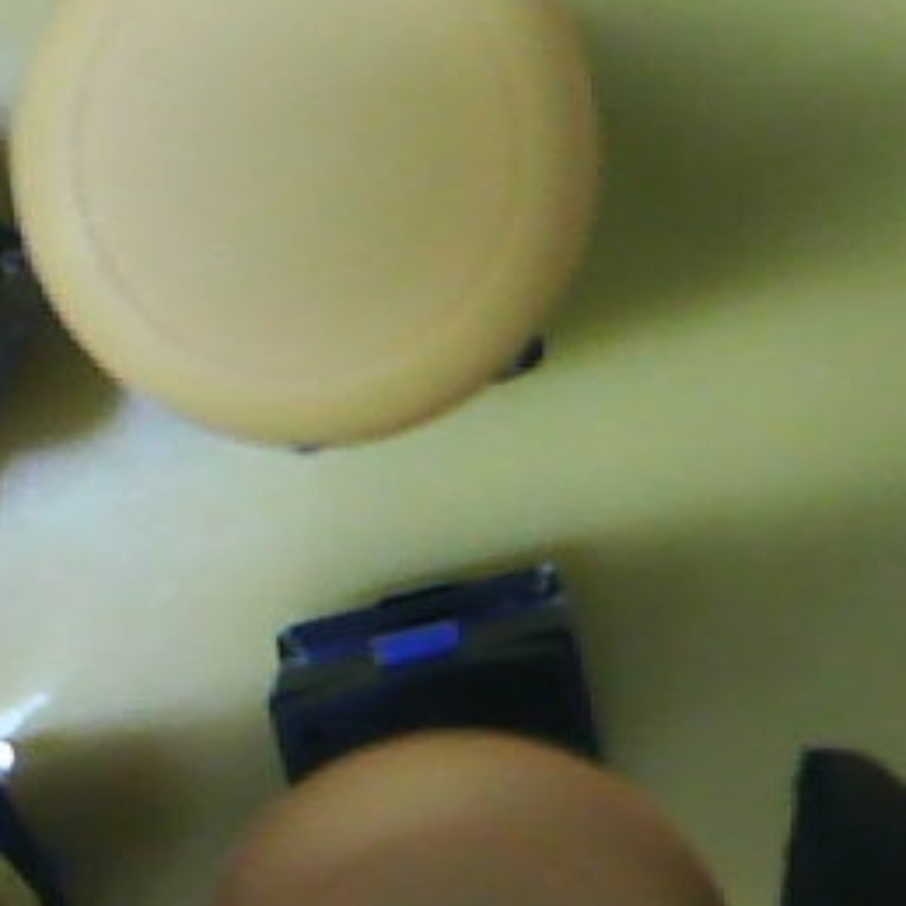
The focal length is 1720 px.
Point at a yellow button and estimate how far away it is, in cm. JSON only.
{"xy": [309, 134], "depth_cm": 11.3}
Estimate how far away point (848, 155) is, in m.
0.187
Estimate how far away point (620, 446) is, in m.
0.191
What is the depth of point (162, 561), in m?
0.193
